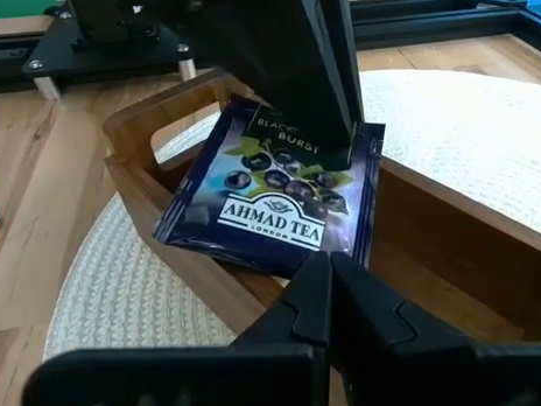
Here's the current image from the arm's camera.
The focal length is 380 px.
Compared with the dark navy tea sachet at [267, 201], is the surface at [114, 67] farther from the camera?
Yep.
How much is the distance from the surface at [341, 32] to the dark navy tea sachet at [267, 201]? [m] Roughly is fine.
0.07 m.
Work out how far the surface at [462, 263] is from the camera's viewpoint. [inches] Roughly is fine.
6 in.
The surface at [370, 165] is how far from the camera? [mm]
141 mm.
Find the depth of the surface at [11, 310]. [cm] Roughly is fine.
17 cm.
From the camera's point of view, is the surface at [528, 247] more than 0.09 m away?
Yep.
